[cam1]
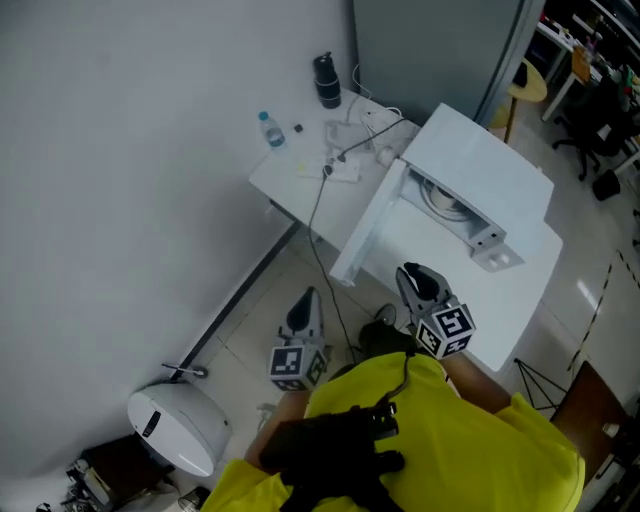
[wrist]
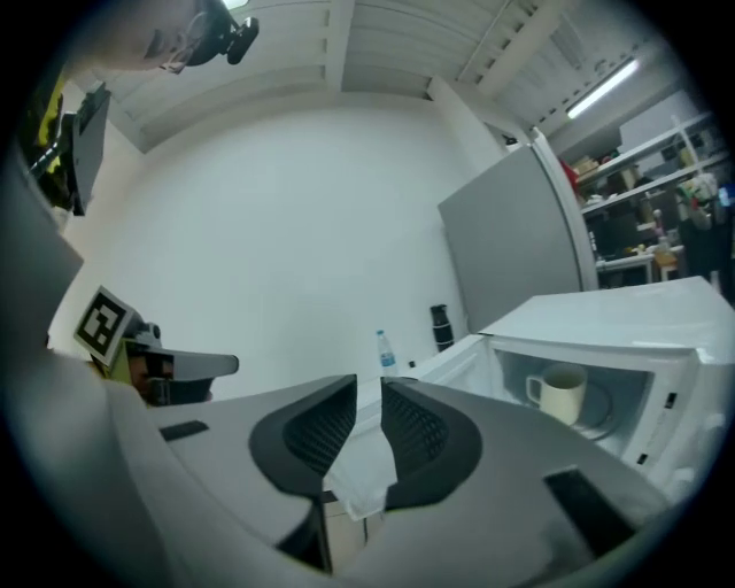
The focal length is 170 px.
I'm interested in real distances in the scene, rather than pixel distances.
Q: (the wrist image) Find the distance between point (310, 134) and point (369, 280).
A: about 943 millimetres
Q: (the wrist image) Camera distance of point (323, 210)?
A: about 772 millimetres
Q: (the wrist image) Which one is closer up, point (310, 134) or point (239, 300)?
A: point (239, 300)
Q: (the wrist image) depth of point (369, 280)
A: about 794 millimetres
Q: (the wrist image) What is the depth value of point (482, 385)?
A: about 297 millimetres
